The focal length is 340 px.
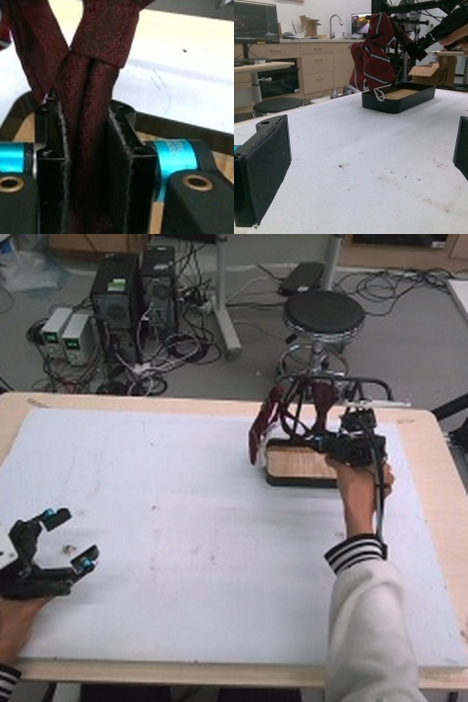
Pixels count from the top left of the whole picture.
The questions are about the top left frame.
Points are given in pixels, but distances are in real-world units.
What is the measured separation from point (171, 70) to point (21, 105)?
0.12 m

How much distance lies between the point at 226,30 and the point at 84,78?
272 mm

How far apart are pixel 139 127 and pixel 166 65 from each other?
7.7 centimetres

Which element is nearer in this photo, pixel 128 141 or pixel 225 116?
pixel 128 141

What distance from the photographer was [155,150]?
8.3 cm

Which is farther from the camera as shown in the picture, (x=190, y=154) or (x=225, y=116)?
(x=225, y=116)

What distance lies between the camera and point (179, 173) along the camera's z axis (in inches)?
3.00

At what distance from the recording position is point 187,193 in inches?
2.75

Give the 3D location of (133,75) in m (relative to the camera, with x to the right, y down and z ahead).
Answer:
(0.012, -0.033, 0.279)

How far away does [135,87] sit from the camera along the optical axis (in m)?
0.27

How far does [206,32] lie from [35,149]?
0.28 m

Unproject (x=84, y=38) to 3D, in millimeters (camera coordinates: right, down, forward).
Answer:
(-9, -21, 93)

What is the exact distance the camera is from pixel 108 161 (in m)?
0.09

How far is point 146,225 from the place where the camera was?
0.08 metres

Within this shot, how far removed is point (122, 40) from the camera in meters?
0.09

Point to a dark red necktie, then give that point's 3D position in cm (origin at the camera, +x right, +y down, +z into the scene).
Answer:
(90, 165), at (-0.7, 1.3, 9.2)

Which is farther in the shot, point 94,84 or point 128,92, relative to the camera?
point 128,92

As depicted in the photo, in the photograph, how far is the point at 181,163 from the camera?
0.08 metres
